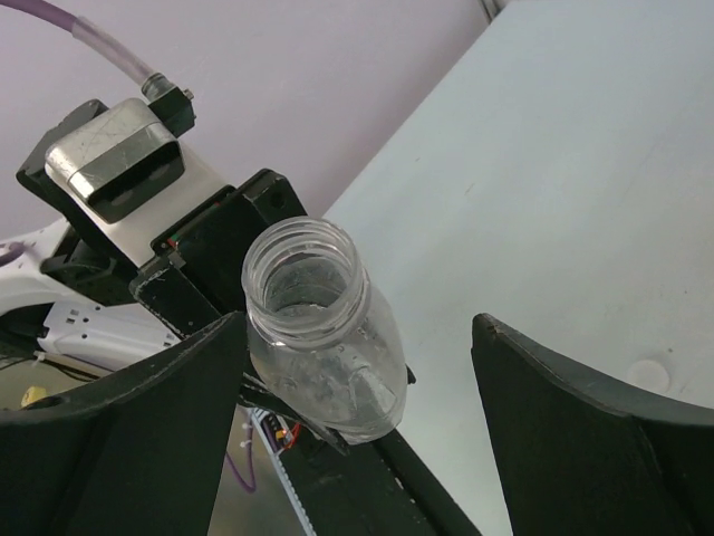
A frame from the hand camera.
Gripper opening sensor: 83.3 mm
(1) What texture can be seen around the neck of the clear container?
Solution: The neck has raised ring-like ridges running around it.
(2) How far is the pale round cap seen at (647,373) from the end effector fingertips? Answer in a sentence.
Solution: The pale round cap seen at (647,373) is located 38 centimetres from the end effector's fingertips.
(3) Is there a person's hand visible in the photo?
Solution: No, there isn't.
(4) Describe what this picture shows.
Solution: A clear, open bottle is held by a black gripper on a robot arm beside a pale tabletop, with two dark gripper fingers in the foreground.
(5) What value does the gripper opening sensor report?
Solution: The gripper opening sensor reports 83.3 mm.
